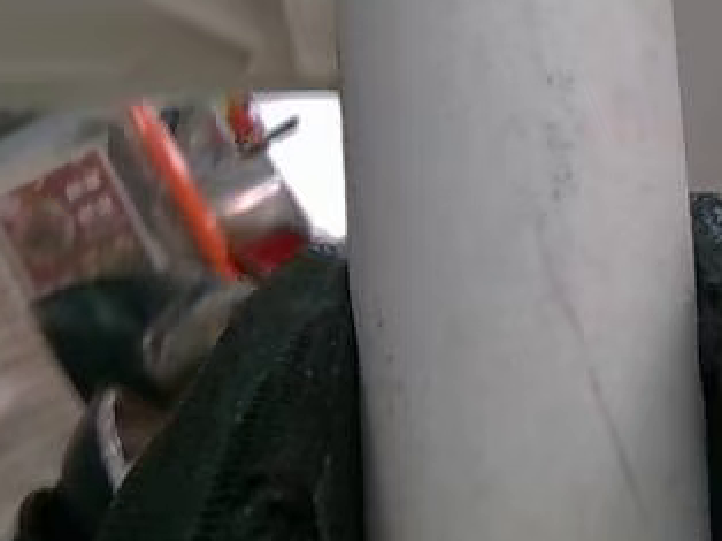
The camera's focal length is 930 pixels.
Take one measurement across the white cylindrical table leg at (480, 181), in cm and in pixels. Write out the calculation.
Actual size ≈ 2.8 cm
Opposite edges: (351, 188), (684, 171)
Apparent size = √((684 - 351)² + (188 - 171)²) = 333 px
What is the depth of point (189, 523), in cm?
6.2
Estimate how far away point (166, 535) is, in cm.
6.2
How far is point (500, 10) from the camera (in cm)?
7.1
